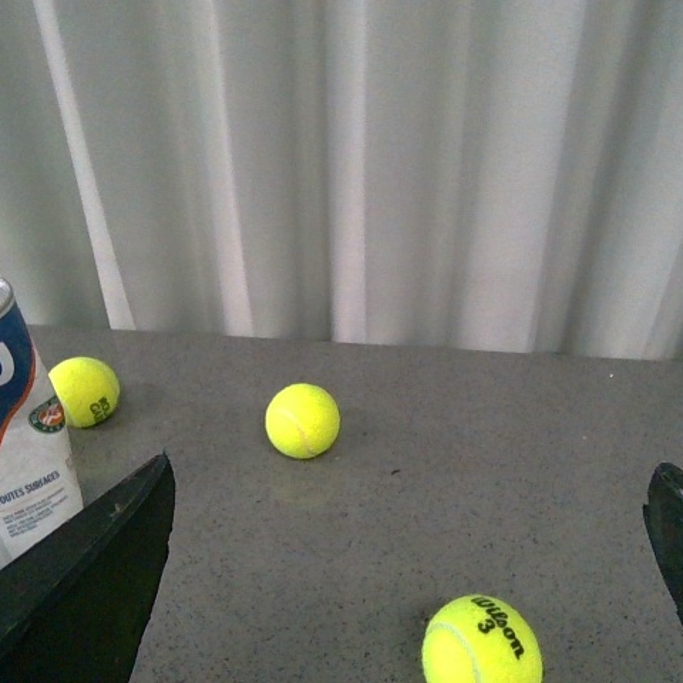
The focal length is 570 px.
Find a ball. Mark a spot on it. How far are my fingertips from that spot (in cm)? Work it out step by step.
Where the fingertips would meet: at (399, 475), depth ≈ 10.0 cm
Ball: at (478, 641), depth ≈ 30.6 cm
Ahead = object depth - fingertip depth = 30.6 - 10.0 = 20.6 cm
Right of the fingertips ≈ 5.9 cm
Down from the fingertips ≈ 13.7 cm
Distance = √(ahead² + right² + down²) = √(20.6² + 5.9² + 13.7²) = 25.4 cm
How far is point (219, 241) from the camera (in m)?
0.67
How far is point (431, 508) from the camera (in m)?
0.47
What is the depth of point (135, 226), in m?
0.67
